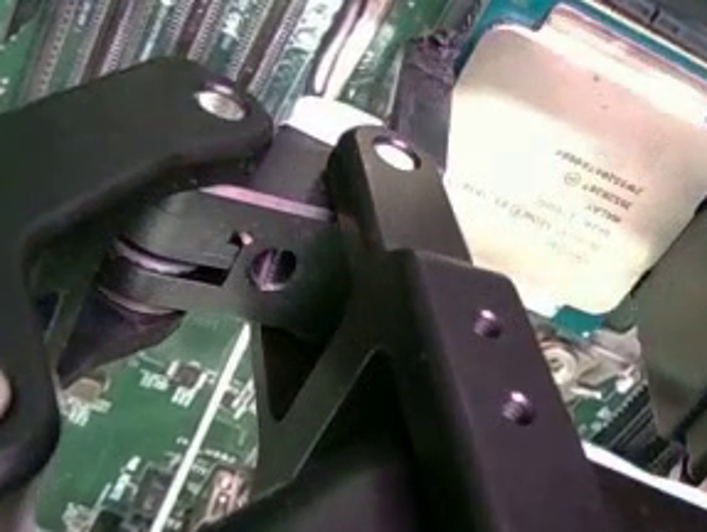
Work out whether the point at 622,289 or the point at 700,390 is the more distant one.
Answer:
point at 622,289
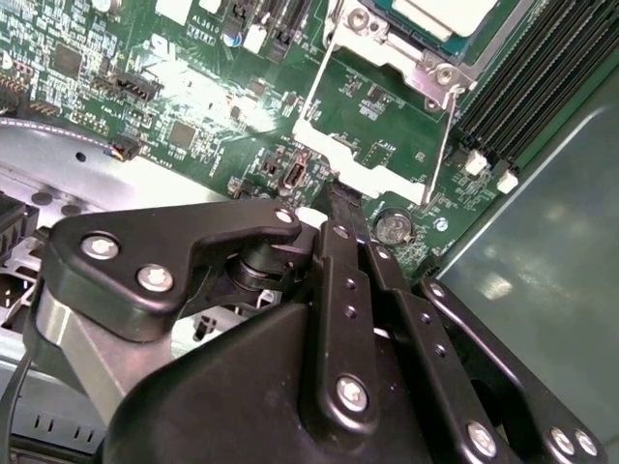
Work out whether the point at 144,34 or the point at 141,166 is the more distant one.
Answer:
point at 141,166
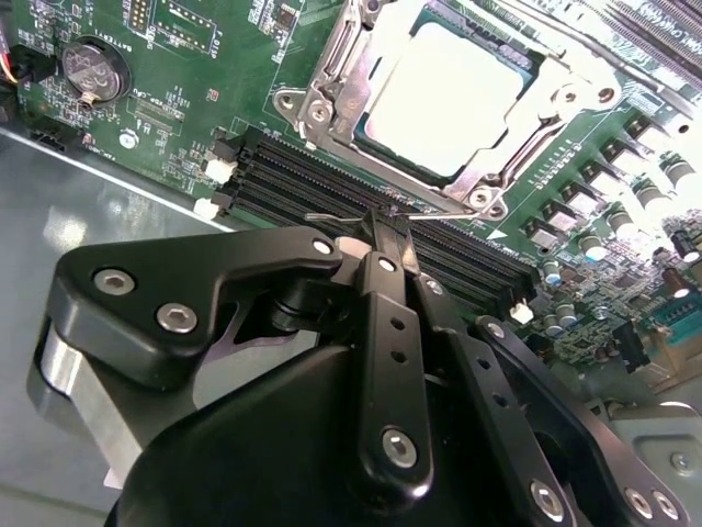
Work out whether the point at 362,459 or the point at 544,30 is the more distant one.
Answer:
point at 544,30
